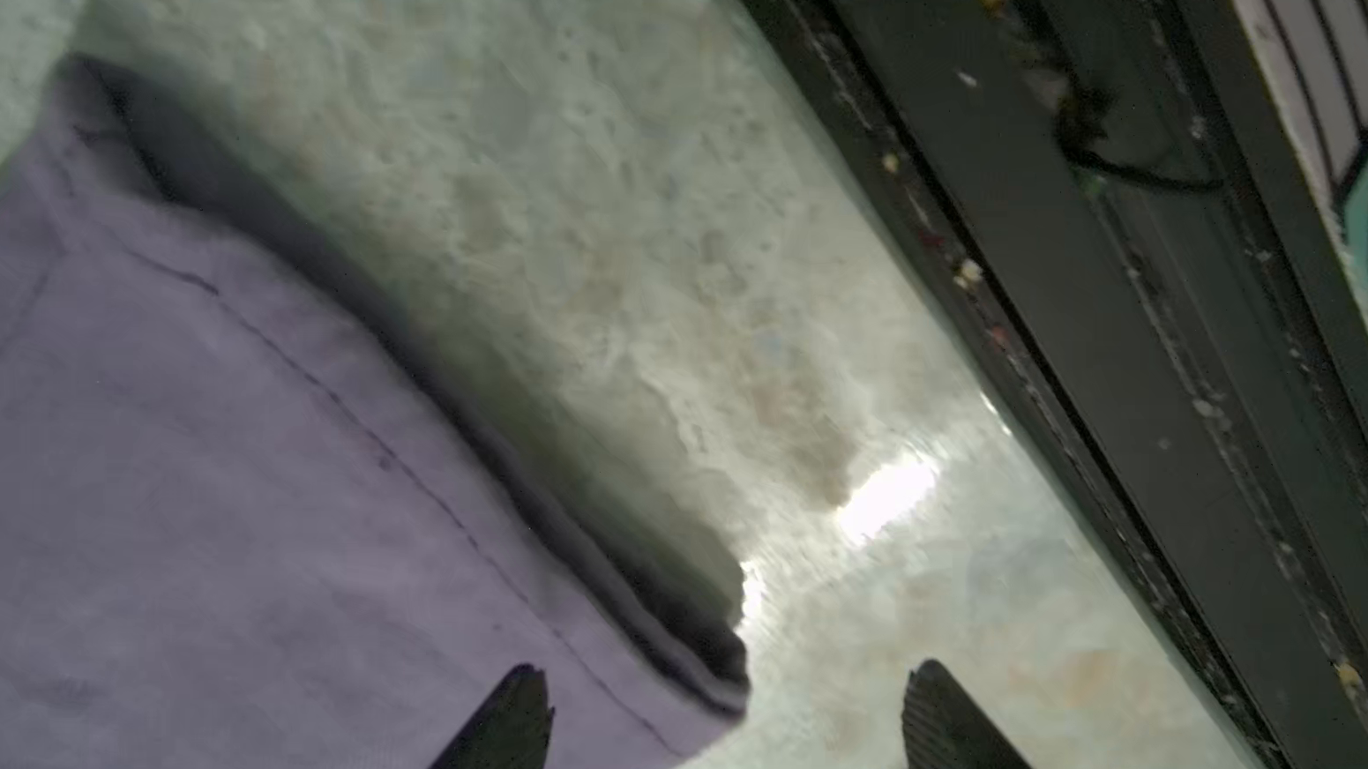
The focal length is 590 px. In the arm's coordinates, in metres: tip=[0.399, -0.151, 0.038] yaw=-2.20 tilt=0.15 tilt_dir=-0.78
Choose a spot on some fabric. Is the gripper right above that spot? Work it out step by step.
Fabric: pixel (206, 577)
Spot straight below the gripper: (706, 577)
Offset right in the picture: about -0.099 m
Offset up in the picture: about 0.002 m
Picture right, in the arm's axes = (cos(yaw), sin(yaw)) = (cos(-2.20), sin(-2.20)) = (-0.589, -0.808)
Picture up, in the arm's axes = (-sin(yaw), cos(yaw)) = (0.808, -0.589)
Move = offset right * picture right + offset up * picture up = -0.099 * (-0.589, -0.808) + 0.002 * (0.808, -0.589) = (0.060, 0.079) m
Target = tip + move = (0.399, -0.151) + (0.060, 0.079) = (0.459, -0.072) m
Length of the move = sqrt(0.060^2 + 0.079^2) = 0.099 m
Lined up (within 0.02 m)? 0.099 >= 0.02, so no
